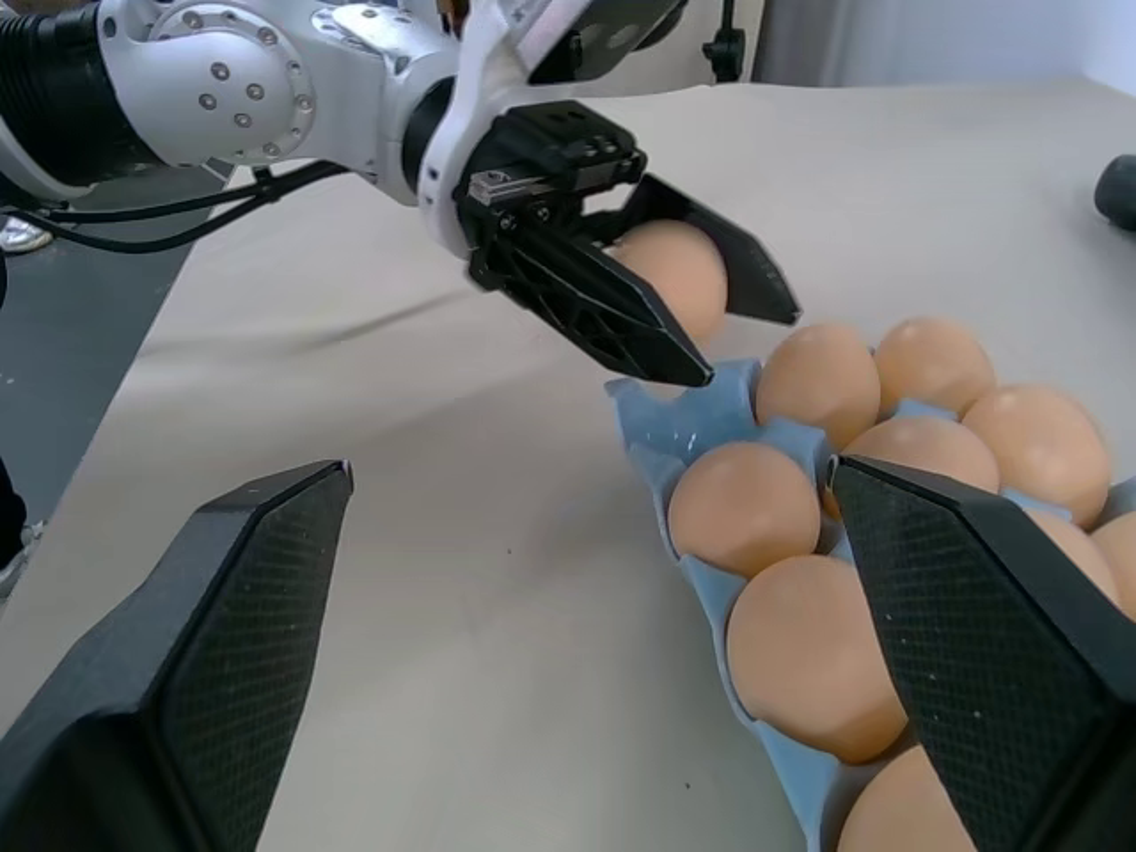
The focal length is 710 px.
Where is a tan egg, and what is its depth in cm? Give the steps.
Pixel: (810, 675)
Edge pixels: (774, 566), (838, 756)
Span in the image = sqrt((838 - 774)^2 + (756 - 566)^2) = 200 px
Real span: about 4.3 cm
Depth = focal length * real span / span in the image = 710 * 4.3 / 200 = 15.3 cm
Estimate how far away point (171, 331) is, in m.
0.33
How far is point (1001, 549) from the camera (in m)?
0.07
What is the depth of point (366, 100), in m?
0.24
